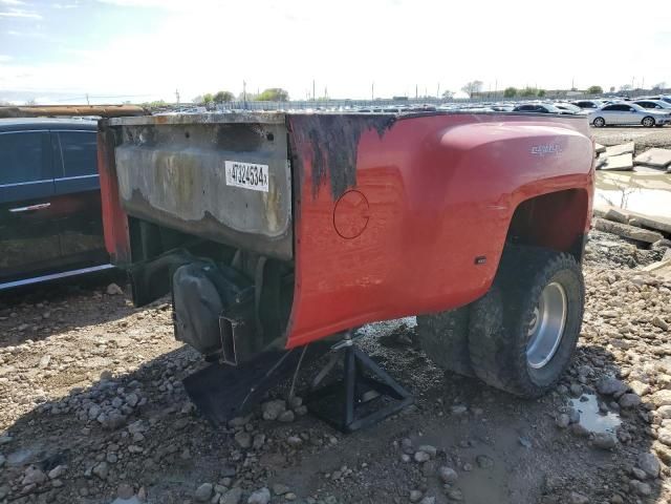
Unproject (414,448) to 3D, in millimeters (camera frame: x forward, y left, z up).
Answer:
(3088, -416, -1032)

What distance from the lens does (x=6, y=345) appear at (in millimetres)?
4414

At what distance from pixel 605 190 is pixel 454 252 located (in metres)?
11.0

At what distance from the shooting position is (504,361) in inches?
128

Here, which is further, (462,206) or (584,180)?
(584,180)

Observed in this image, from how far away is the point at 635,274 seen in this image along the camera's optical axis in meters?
5.62

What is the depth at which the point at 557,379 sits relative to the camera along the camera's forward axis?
12.0 feet

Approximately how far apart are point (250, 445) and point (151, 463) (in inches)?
19.7

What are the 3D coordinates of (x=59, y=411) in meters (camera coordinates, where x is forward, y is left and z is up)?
(3.50, 1.64, -0.94)

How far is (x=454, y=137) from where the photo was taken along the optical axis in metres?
2.65

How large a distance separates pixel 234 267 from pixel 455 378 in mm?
1631

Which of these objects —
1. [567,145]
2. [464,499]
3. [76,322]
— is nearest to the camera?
[464,499]

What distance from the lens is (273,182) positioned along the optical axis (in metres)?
2.36

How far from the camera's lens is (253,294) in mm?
2807

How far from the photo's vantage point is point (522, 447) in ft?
10.3

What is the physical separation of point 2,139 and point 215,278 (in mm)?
3168

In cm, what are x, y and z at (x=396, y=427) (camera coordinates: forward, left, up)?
(328, -34, -98)

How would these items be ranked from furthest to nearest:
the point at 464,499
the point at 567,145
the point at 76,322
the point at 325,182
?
1. the point at 76,322
2. the point at 567,145
3. the point at 464,499
4. the point at 325,182

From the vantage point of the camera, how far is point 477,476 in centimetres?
290

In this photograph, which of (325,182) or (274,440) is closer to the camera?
(325,182)

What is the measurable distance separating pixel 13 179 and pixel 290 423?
10.9ft

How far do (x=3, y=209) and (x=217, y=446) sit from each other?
9.94ft

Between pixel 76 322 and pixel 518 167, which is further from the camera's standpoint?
pixel 76 322
